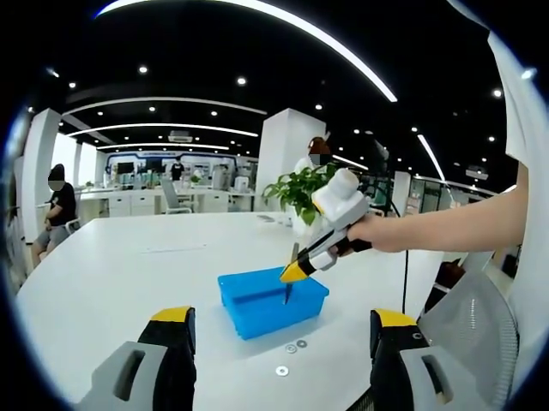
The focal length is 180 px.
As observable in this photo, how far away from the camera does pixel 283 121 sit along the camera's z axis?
3043mm

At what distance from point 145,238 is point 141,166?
5.208m

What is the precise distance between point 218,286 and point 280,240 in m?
0.394

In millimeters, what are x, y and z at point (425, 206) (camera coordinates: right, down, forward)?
(4659, -538, 4582)

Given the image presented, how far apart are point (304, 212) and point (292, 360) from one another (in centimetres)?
61.2

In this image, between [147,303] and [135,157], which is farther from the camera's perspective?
[135,157]

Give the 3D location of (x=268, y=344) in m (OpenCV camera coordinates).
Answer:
(-0.022, 0.180, 0.224)

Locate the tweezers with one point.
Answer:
[287,289]

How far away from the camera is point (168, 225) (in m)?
0.732

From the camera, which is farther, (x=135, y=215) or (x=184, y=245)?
(x=135, y=215)

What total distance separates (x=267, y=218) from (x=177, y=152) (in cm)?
487.2

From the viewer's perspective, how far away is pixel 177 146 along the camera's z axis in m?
4.350

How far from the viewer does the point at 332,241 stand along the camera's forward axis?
0.844ft

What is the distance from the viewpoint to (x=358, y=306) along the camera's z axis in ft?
1.078

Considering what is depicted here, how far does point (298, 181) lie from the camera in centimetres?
75.3

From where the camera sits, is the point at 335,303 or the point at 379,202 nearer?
the point at 335,303

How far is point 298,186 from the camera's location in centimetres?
75.0

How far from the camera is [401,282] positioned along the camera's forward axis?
0.433 m
